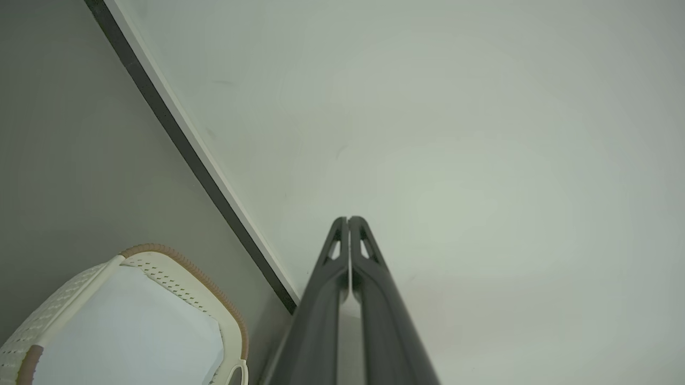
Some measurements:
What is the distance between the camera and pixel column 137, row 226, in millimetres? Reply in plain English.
The estimated depth of pixel column 137, row 226 from the camera is 490 mm.

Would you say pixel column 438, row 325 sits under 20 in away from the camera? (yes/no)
no

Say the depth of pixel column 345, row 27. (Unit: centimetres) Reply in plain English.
The camera sees pixel column 345, row 27 at a depth of 45 cm.

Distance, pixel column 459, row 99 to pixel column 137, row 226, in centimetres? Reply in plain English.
The actual distance between pixel column 459, row 99 and pixel column 137, row 226 is close to 66 cm.

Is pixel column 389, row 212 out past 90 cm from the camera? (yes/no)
no

